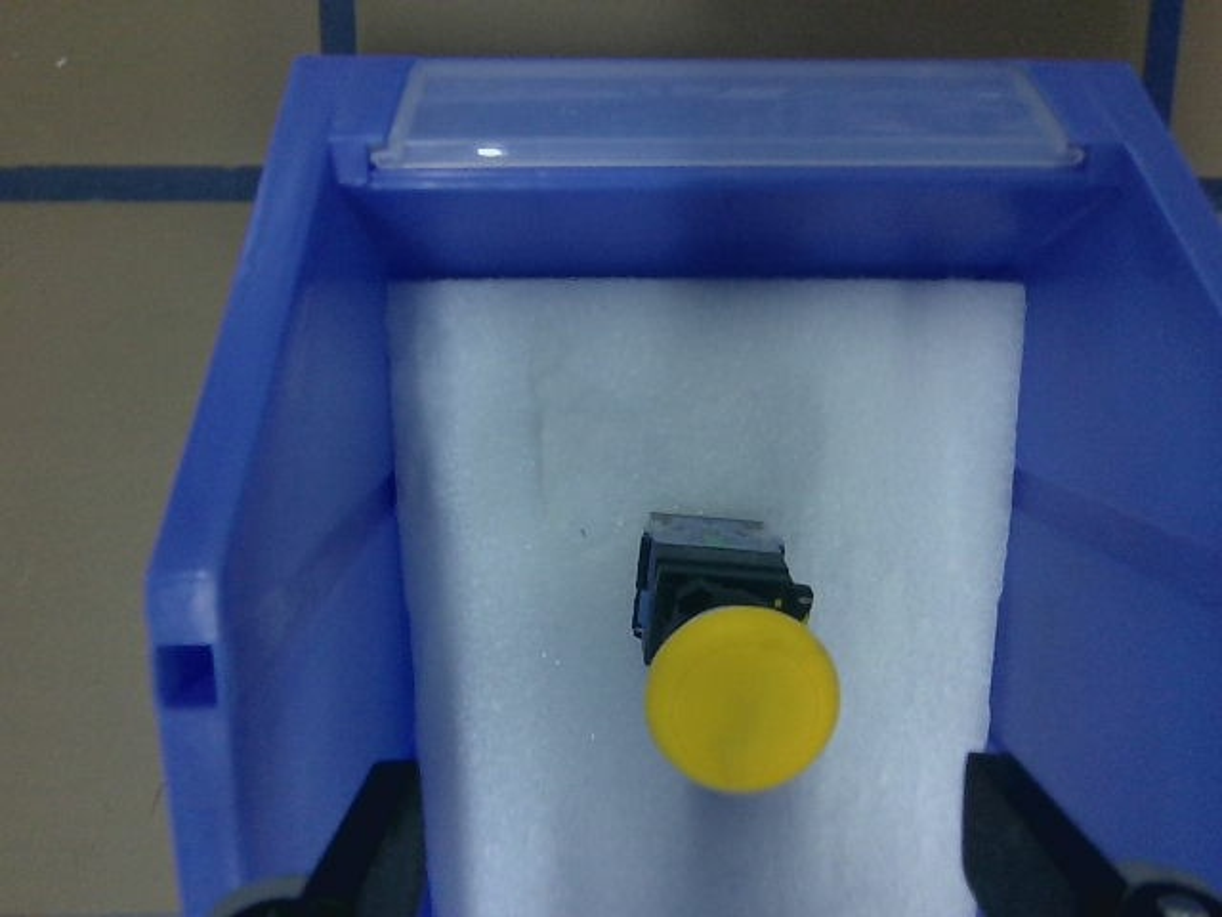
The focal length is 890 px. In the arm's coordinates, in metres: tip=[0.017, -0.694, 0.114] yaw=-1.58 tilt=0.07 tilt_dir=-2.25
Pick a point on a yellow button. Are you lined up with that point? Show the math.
Yellow button: pixel (743, 698)
Where the gripper would land: (677, 747)
Gap right in the image: about 0.013 m
Gap up in the image: about 0.010 m
Image right, in the arm's axes = (cos(yaw), sin(yaw)) = (cos(-1.58), sin(-1.58)) = (-0.009, -1.000)
Image up, in the arm's axes = (-sin(yaw), cos(yaw)) = (1.000, -0.009)
Move = gap right * image right + gap up * image up = 0.013 * (-0.009, -1.000) + 0.010 * (1.000, -0.009) = (0.010, -0.013) m
Goal = tip + move = (0.017, -0.694) + (0.010, -0.013) = (0.027, -0.707) m
Length of the move = sqrt(0.010^2 + (-0.013)^2) = 0.016 m
Lined up (within 0.02 m)? 0.016 < 0.02, so yes
